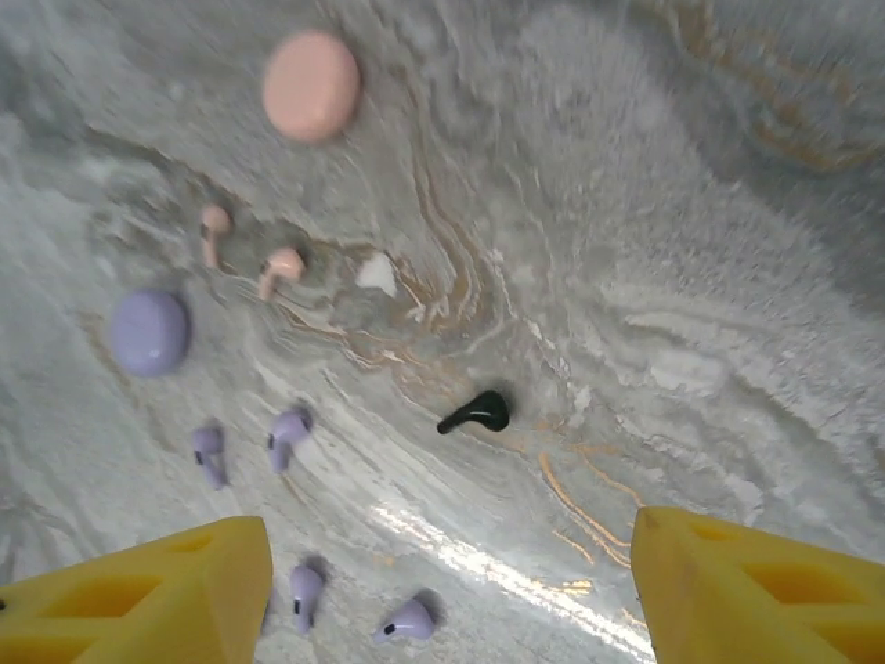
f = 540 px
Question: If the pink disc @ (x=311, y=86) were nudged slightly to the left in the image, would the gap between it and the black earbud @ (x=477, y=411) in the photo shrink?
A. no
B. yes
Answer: A. no

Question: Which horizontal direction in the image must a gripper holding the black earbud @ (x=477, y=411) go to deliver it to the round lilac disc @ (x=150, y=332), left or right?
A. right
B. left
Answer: B. left

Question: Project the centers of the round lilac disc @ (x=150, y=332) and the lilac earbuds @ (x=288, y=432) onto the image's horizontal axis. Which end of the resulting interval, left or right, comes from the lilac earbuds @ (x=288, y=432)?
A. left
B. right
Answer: B. right

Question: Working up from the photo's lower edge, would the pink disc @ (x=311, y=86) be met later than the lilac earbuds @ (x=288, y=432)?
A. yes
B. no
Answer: A. yes

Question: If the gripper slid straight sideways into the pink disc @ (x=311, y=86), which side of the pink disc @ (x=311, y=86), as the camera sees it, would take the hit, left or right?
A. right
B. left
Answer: A. right

